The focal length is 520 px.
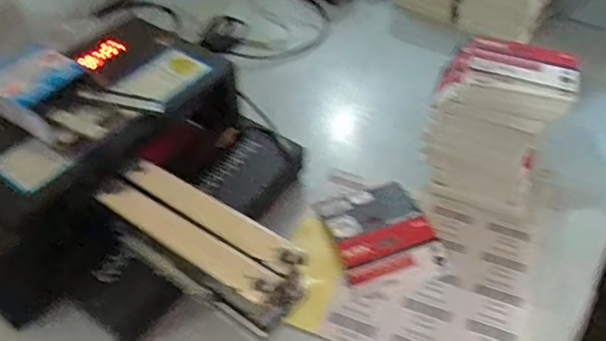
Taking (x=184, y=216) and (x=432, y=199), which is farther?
(x=432, y=199)

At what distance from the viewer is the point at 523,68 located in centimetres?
50.3

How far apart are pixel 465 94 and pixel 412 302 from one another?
0.676 ft

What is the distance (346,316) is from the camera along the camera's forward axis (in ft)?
1.57

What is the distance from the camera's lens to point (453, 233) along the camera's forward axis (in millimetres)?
537

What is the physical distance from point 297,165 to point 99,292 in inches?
9.12

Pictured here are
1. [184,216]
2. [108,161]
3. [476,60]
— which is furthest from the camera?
[476,60]

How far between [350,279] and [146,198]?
0.20 m

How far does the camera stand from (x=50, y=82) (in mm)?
463

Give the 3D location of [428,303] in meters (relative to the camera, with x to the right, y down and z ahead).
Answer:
(0.119, 0.126, 0.483)

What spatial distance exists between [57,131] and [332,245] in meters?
0.27

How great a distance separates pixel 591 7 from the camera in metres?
0.77

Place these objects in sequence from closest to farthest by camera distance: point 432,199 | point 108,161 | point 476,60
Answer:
1. point 108,161
2. point 476,60
3. point 432,199

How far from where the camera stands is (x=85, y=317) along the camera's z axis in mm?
454

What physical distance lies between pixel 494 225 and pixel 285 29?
0.45 m

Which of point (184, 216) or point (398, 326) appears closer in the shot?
point (184, 216)

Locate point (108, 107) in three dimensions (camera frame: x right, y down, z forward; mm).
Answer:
(-176, -57, 475)

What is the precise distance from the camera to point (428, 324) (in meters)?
0.47

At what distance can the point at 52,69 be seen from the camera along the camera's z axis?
47.7cm

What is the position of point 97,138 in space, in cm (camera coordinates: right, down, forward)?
(-17.5, -2.7, 44.8)

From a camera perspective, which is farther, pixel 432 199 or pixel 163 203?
pixel 432 199

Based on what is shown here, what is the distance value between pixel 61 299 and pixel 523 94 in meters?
0.46

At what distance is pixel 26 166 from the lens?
0.44 meters
